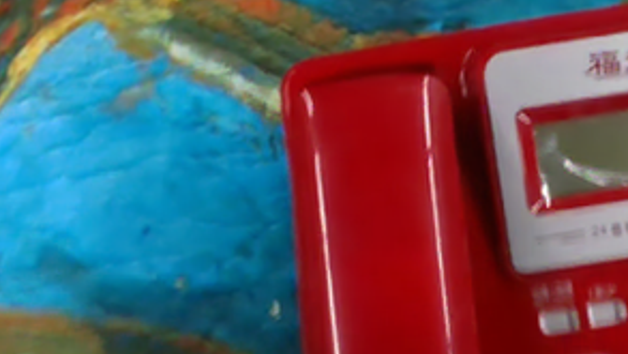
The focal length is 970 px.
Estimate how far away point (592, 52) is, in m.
0.29
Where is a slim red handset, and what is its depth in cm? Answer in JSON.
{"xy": [389, 327], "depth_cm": 24.3}
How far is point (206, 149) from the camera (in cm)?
35.1
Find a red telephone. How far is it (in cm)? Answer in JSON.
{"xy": [564, 230], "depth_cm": 29.1}
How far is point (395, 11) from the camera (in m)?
0.36
